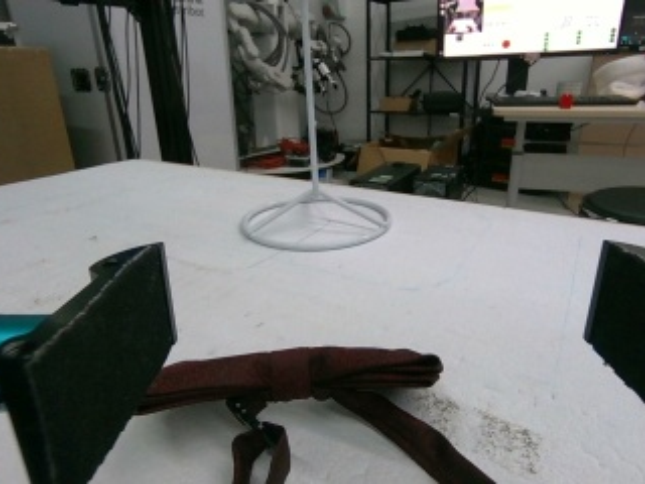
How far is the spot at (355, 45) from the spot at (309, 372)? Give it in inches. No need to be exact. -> Around 137 in, point to point.
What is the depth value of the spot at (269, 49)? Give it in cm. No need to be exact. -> 294 cm.
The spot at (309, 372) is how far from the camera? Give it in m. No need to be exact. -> Roughly 0.17 m from the viewpoint.
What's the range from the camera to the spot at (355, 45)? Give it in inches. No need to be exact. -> About 130 in from the camera.
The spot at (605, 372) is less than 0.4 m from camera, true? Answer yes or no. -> Yes
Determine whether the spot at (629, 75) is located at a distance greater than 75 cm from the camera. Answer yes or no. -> Yes
